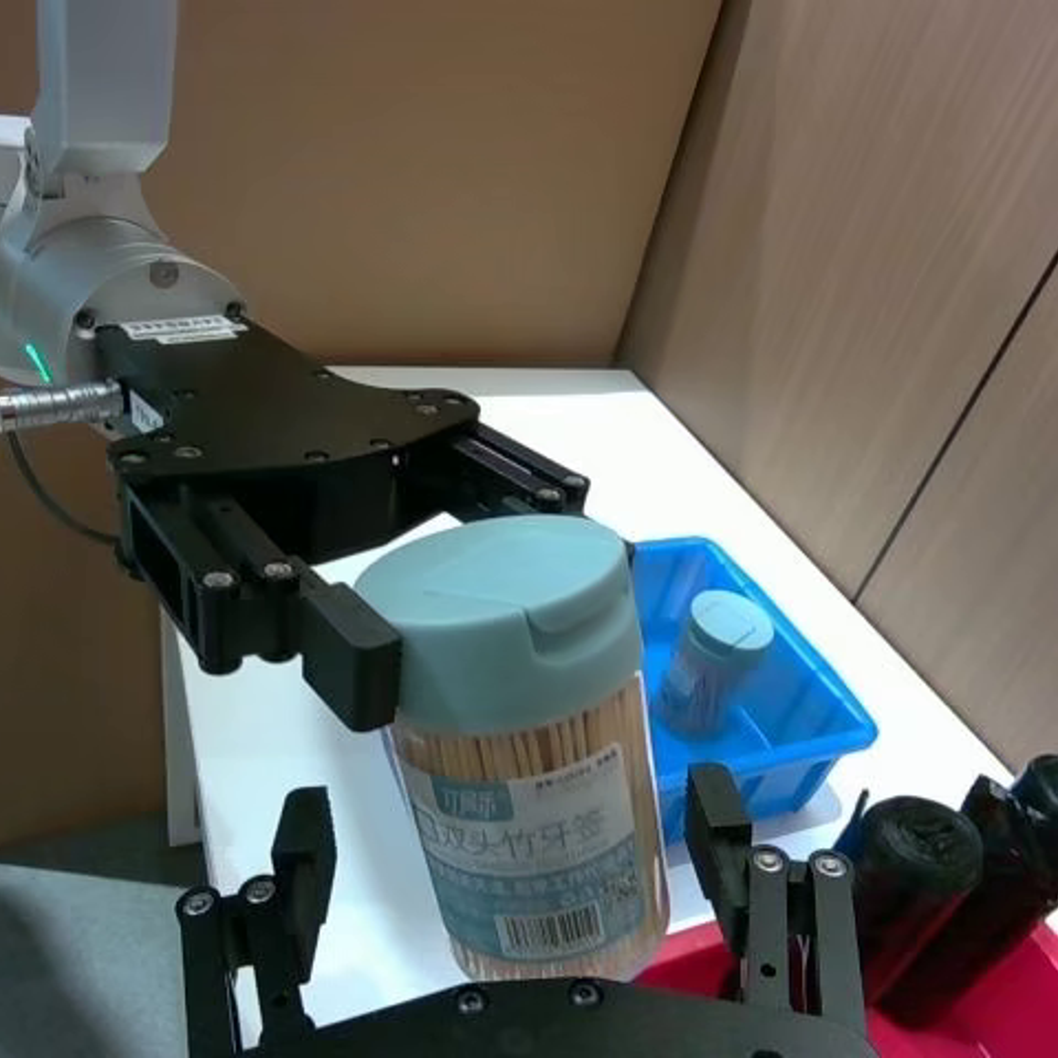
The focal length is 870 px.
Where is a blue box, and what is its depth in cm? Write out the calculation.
Position in the image: (794, 717)
Opposite edges: (743, 574), (773, 815)
Apparent size = √((773 − 743)² + (815 − 574)²) = 243 px
Actual size ≈ 14.8 cm
Distance from the camera = focal length × actual size / apparent size = 870 × 14.8 / 243 = 53.0 cm
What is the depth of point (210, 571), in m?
0.146
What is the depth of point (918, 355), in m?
0.609
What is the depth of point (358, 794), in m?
0.450
